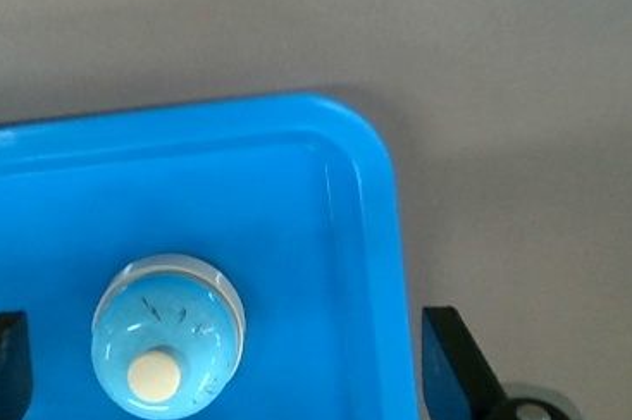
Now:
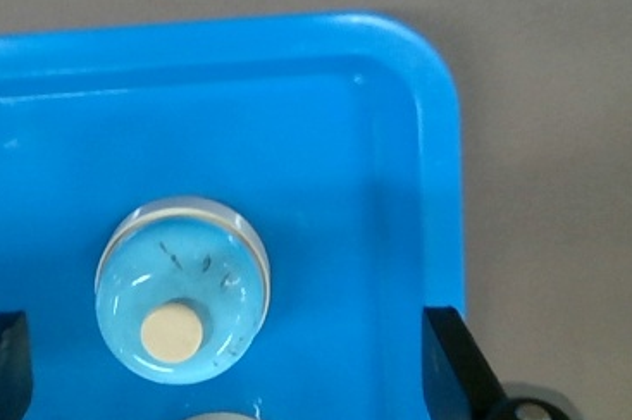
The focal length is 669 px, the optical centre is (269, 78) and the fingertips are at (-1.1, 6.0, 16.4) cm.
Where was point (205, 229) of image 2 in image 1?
[182, 284]
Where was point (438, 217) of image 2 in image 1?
[379, 262]
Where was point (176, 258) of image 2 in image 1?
[156, 311]
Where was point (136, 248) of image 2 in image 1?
[124, 302]
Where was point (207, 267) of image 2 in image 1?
[183, 318]
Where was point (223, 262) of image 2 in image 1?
[197, 312]
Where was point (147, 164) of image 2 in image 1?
[134, 226]
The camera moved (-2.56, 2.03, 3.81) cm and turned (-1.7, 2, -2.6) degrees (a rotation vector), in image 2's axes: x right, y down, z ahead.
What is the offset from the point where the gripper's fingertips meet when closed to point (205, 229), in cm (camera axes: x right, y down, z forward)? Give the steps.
In image 1: (182, 284)
Lens distortion: small
With the camera's turn undone = (182, 284) rotated by (1.7, -2, 2.6) degrees = (150, 259)
Parallax in x = 150 - 205 = -55 px
Pixels from centre = 150 - 269 = -119 px
Depth = (focal length * move right - pixels from centre * move ahead) / parallax = (669 * (-2.56) - (-119) * 3.81) / (-55) = (-1712.64 - (-453.39)) / (-55) = -1259.25 / (-55) = 22.9 cm
Right of the camera = (x - centre x) * depth / focal length = (205 - 269) * 22.9 / 669 = -2.2 cm
Down from the camera = (y - centre y) * depth / focal length = (229 - 78) * 22.9 / 669 = 5.2 cm
Offset = (right, down, depth) - fingertips = (-2.2, 5.2, 22.9) - (-1.1, 6.0, 16.4) = (-1.1, -0.8, 6.5) cm
If I closed now, would that point be between the fingertips? no
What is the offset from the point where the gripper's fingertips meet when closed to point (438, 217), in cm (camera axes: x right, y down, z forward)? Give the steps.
In image 1: (379, 262)
Lens distortion: small
With the camera's turn undone = (379, 262) rotated by (1.7, -2, 2.6) degrees = (347, 244)
Parallax in x = 347 - 438 = -91 px
Pixels from centre = 347 - 269 = 78 px
Depth = (focal length * move right - pixels from centre * move ahead) / parallax = (669 * (-2.56) - 78 * 3.81) / (-91) = (-1712.64 - 297.18) / (-91) = -2009.82 / (-91) = 22.1 cm
Right of the camera = (x - centre x) * depth / focal length = (438 - 269) * 22.1 / 669 = 5.6 cm
Down from the camera = (y - centre y) * depth / focal length = (217 - 78) * 22.1 / 669 = 4.6 cm
Offset = (right, down, depth) - fingertips = (5.6, 4.6, 22.1) - (-1.1, 6.0, 16.4) = (6.7, -1.4, 5.7) cm
If I closed now, would that point be between the fingertips? no
